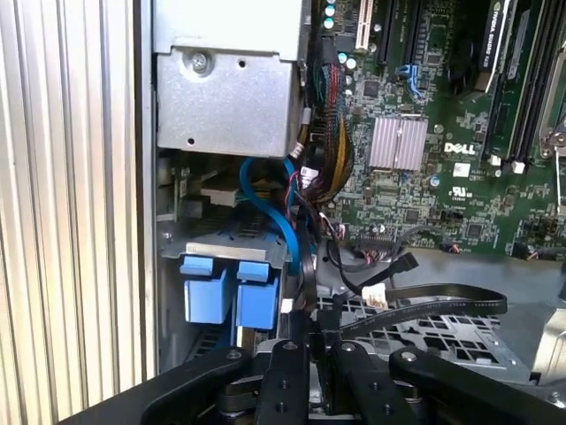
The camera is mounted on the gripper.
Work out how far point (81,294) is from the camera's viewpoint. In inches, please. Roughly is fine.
Point (81,294) sits about 15 inches away.
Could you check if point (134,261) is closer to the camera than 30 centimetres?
Yes
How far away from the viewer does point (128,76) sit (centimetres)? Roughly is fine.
The depth is 16 centimetres.
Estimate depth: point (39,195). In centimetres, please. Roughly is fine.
That's 36 centimetres.
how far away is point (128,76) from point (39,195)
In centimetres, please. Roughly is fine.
The distance is about 27 centimetres.
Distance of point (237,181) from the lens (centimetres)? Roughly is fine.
Maybe 25 centimetres.
